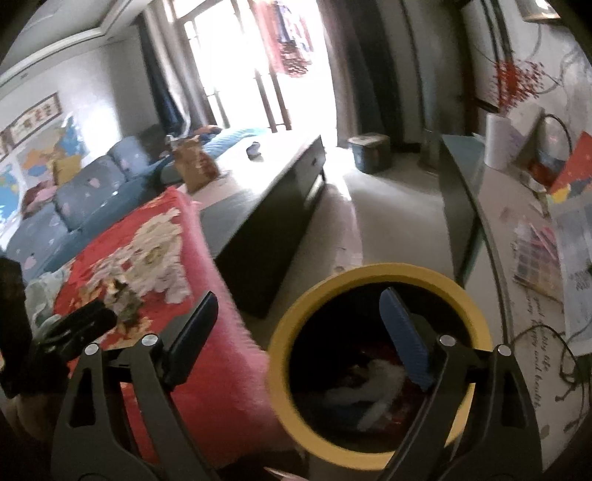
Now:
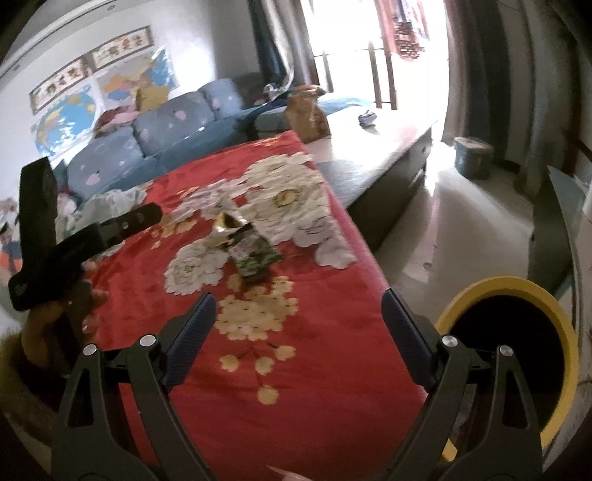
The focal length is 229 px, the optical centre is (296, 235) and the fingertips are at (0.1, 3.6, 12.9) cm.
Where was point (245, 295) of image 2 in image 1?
[128, 335]
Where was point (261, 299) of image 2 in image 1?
[135, 336]
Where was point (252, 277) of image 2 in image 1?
[128, 322]
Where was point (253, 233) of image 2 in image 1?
[126, 290]
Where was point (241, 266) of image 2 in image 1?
[122, 316]
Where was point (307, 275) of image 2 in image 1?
[160, 313]
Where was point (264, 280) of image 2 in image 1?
[135, 322]
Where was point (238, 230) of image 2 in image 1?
[119, 290]
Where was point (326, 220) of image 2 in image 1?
[172, 267]
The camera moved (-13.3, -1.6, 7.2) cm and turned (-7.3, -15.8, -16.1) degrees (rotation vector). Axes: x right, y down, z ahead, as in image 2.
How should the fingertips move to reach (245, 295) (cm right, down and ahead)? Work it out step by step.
Match in image 1: (128, 335)
Lens distortion: too large to triangulate
Depth ≈ 22.8 cm
Right of the camera ≈ -5.2 cm
Down from the camera ≈ 6.1 cm
From the fingertips = (right, down, depth) − fingertips = (-5.2, 6.1, 22.8) − (0.1, 3.6, 12.9) = (-5.3, 2.5, 9.9) cm
Would closing now pinch that exact spot? no
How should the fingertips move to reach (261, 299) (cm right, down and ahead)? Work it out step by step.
Match in image 1: (135, 336)
Lens distortion: too large to triangulate
Depth ≈ 21.9 cm
Right of the camera ≈ -3.5 cm
Down from the camera ≈ 6.3 cm
From the fingertips = (right, down, depth) − fingertips = (-3.5, 6.3, 21.9) − (0.1, 3.6, 12.9) = (-3.6, 2.7, 9.0) cm
Would closing now pinch that exact spot? no
